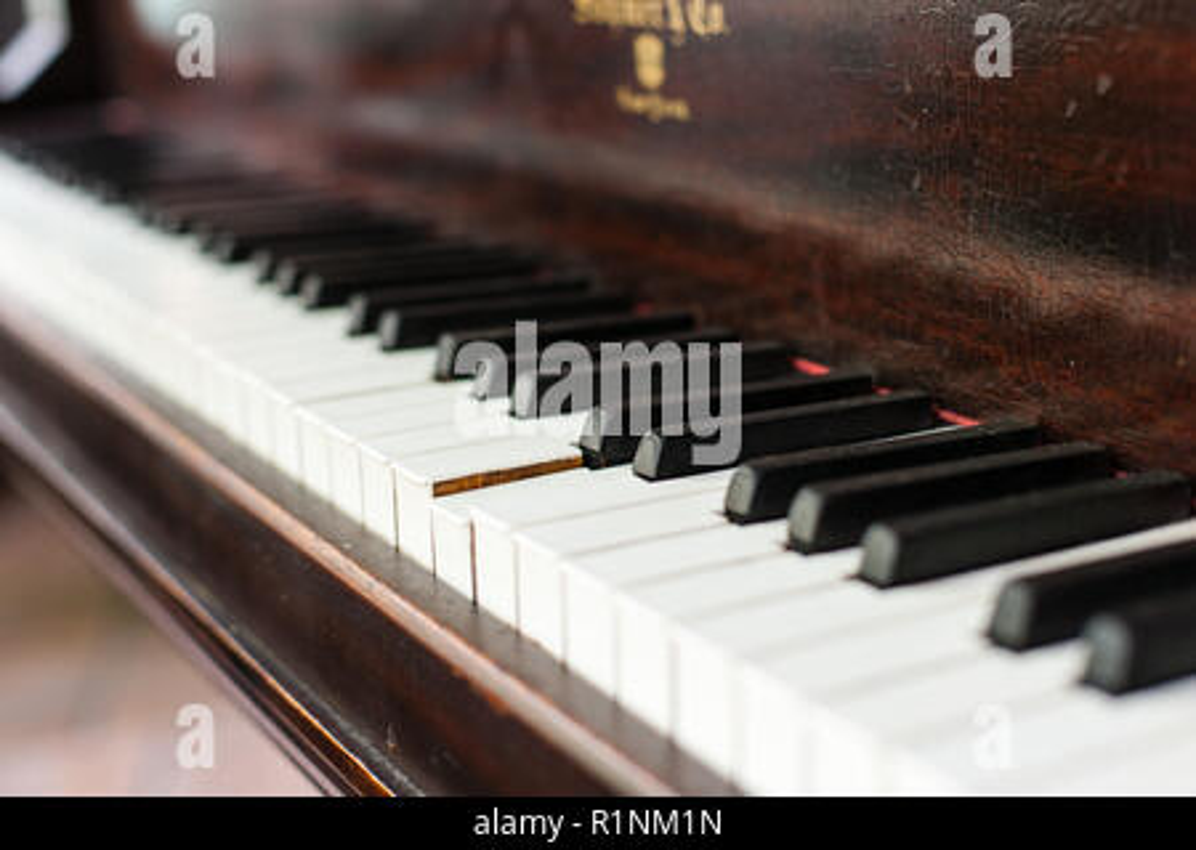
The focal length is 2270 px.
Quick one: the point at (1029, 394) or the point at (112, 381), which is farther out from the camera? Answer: point at (112, 381)
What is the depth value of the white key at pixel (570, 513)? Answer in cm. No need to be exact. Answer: 56
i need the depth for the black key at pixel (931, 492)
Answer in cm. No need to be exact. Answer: 55
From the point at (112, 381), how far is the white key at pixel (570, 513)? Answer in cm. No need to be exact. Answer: 30
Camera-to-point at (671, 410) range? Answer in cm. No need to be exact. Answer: 62
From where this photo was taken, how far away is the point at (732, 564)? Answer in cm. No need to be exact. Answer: 53
